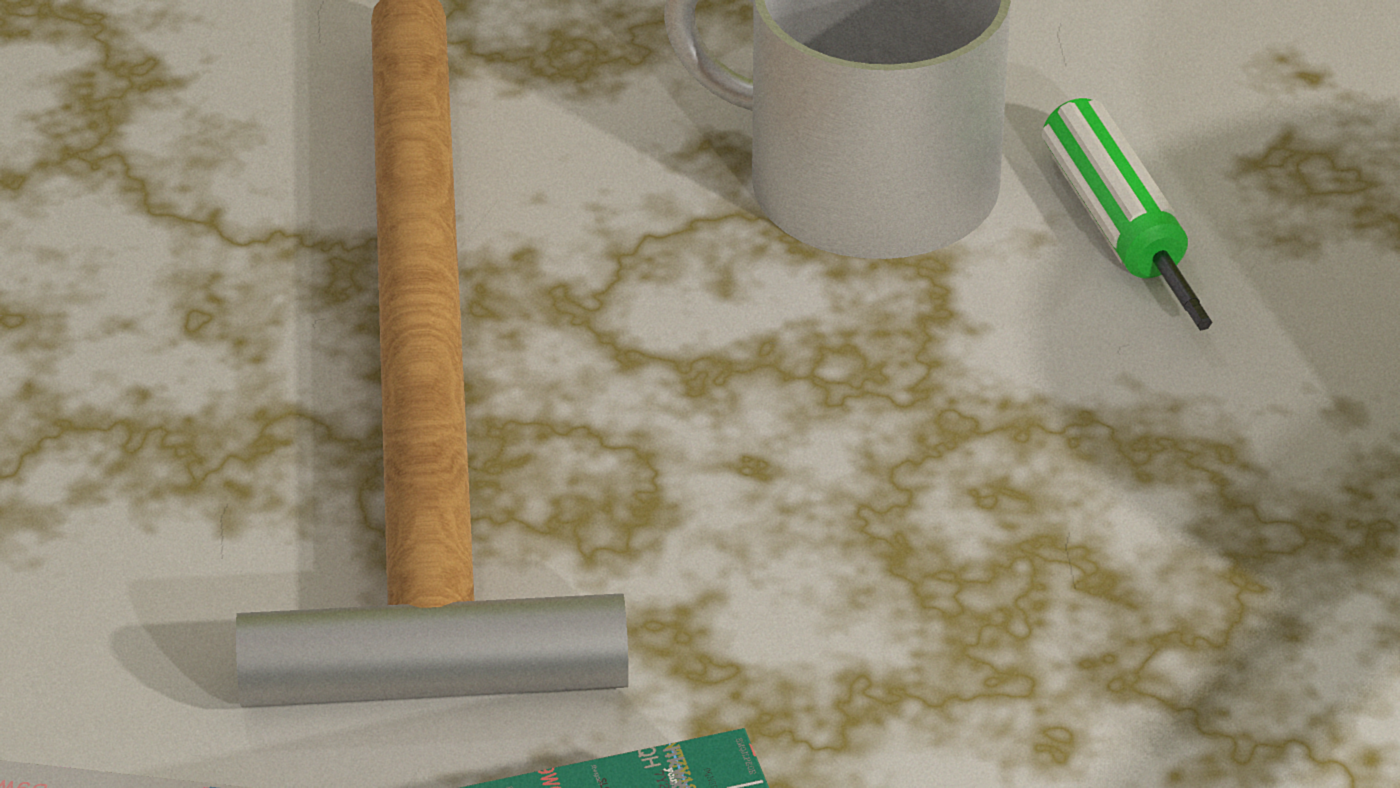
Along the camera's viewing axis, the screwdriver located at (1121, 196) is 4.6 feet out.
The camera sees the surface at (842, 174) at a depth of 4.6 feet.
The Euclidean distance from the screwdriver located at (1121, 196) to the hammer located at (425, 457) measures 0.8 feet.
Relative to the camera, the hammer located at (425, 457) sits at a depth of 4.3 feet.
The distance from the camera to the surface at (687, 25) comes out to 4.7 feet.
The distance between the lens and the surface at (634, 95) is 4.8 feet.
Looking through the camera, the surface at (1361, 320) is about 4.5 feet away.
The surface at (415, 389) and the surface at (634, 95) sit about 0.6 feet from each other.
